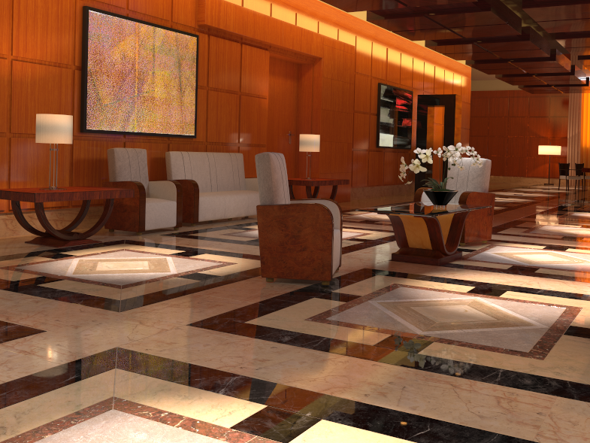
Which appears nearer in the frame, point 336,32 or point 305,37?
point 305,37

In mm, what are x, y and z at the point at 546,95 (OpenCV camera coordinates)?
(9930, -4962, 25552)

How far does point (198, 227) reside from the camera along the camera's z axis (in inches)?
331

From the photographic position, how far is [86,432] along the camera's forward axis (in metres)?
2.36

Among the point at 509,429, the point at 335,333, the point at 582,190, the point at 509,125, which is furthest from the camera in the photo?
the point at 509,125

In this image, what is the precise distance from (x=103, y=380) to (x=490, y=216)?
554cm

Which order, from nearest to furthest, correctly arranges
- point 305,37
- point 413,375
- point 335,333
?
point 413,375 < point 335,333 < point 305,37

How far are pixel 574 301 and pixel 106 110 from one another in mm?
5734

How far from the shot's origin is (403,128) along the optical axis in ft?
52.4

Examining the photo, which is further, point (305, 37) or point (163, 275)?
point (305, 37)

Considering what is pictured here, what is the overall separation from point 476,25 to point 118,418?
1040cm

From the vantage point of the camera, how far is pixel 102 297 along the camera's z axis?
4.41m

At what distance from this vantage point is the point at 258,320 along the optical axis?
12.8 feet

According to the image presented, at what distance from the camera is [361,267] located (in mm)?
5752

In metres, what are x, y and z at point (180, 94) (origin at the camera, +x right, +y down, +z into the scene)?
(-1.57, -1.74, 9.07)

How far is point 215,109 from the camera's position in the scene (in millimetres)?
9830

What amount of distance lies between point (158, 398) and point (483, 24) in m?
10.1

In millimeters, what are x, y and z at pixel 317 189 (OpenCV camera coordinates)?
(390, -546, 11464)

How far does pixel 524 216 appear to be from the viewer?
11188 mm

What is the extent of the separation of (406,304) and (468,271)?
1.48 meters

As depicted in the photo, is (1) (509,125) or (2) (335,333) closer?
(2) (335,333)

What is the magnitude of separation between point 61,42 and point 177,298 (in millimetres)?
4328

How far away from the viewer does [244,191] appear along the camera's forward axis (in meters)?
9.53
